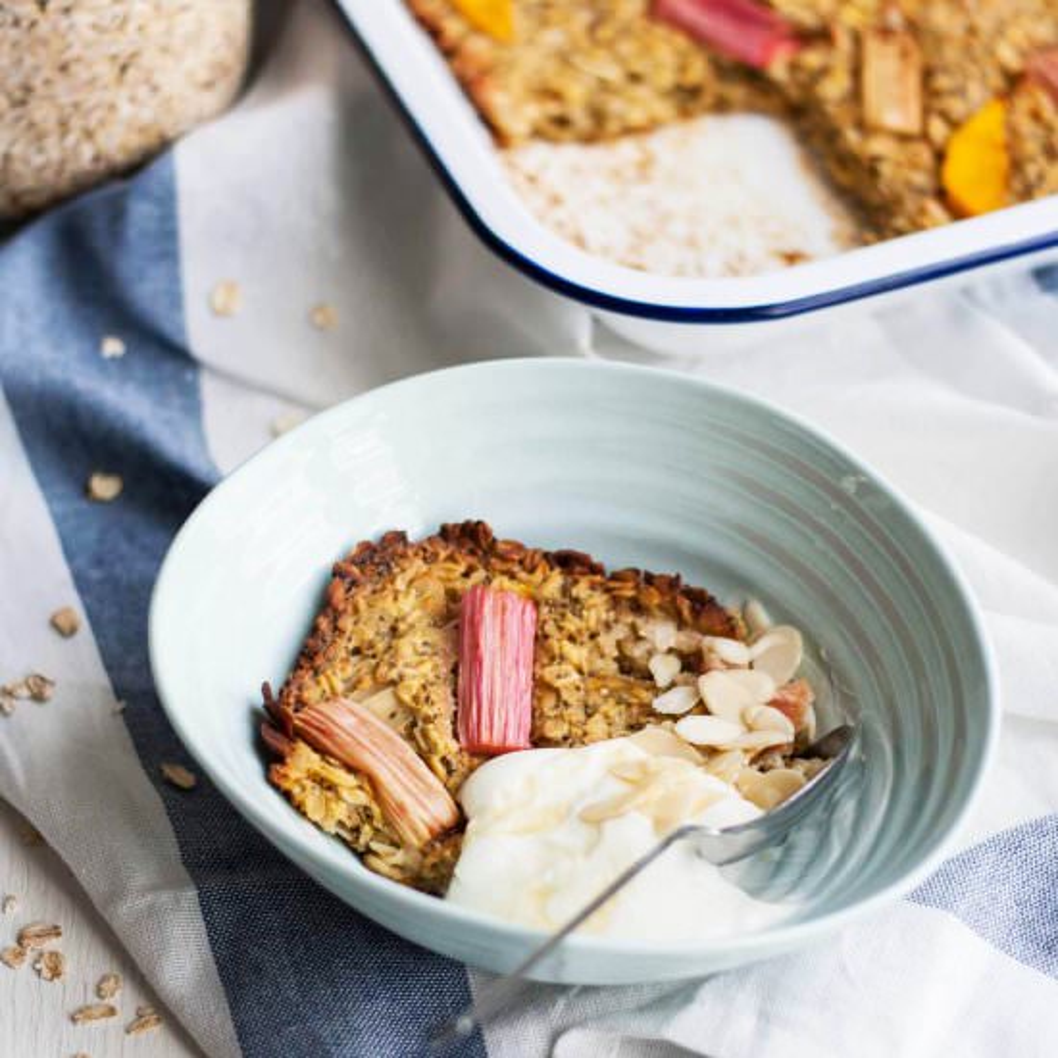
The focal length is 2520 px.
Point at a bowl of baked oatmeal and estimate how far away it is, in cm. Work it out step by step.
Location: (572, 666)
Edges: (156, 603), (993, 724)
Size in the image = √((993 - 156)² + (724 - 603)²) = 846 px
Physical size ≈ 18.3 cm
Distance from the camera = focal length · physical size / size in the image = 2520 · 18.3 / 846 = 54.5 cm
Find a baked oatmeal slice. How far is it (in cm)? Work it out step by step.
Location: (418, 672)
Edges: (272, 749), (703, 591)
Size in the image = √((703 - 272)² + (749 - 591)²) = 459 px
Physical size ≈ 10.1 cm
Distance from the camera = focal length · physical size / size in the image = 2520 · 10.1 / 459 = 55.5 cm
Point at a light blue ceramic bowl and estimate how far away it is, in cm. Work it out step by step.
Location: (612, 510)
Edges: (179, 533), (993, 683)
Size in the image = √((993 - 179)² + (683 - 533)²) = 828 px
Physical size ≈ 18.4 cm
Distance from the camera = focal length · physical size / size in the image = 2520 · 18.4 / 828 = 56.0 cm
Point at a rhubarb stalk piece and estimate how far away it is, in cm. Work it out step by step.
Location: (495, 670)
Edges: (495, 753), (497, 591)
Size in the image = √((497 - 495)² + (753 - 591)²) = 162 px
Physical size ≈ 3.5 cm
Distance from the camera = focal length · physical size / size in the image = 2520 · 3.5 / 162 = 54.4 cm
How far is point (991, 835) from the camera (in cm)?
56.0
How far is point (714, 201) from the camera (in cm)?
69.9
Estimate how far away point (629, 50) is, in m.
0.727
